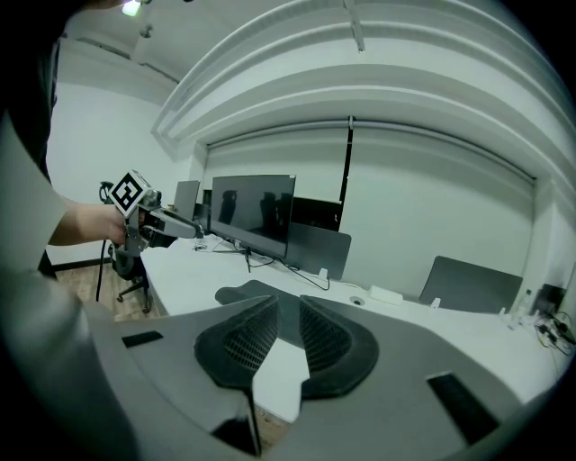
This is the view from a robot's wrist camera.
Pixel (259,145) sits 115.3 centimetres from the camera.
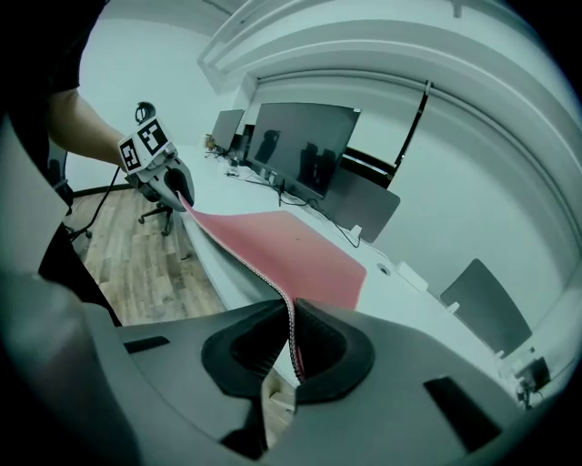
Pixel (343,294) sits 29.1 centimetres from the camera.
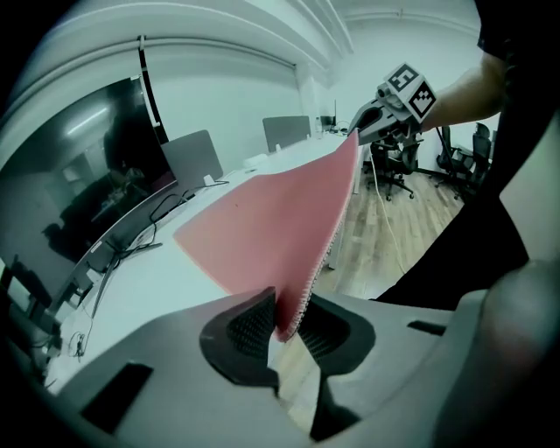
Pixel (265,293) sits 9.5 centimetres from the camera.
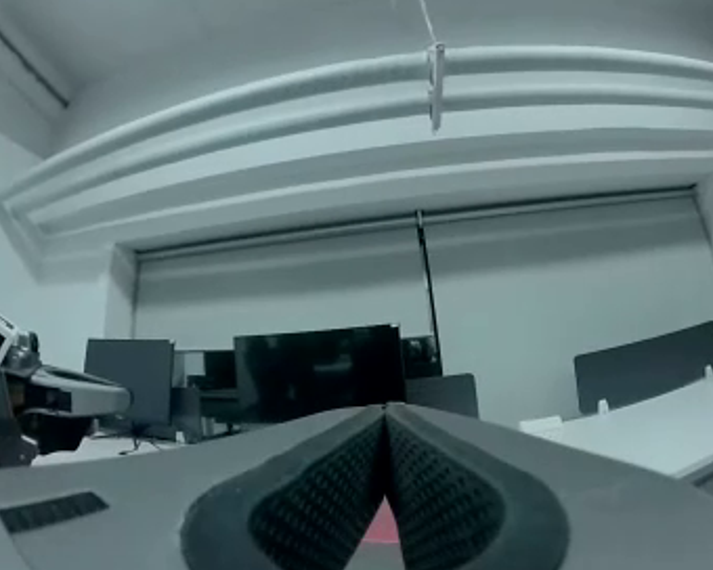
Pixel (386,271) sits 156.3 centimetres from the camera.
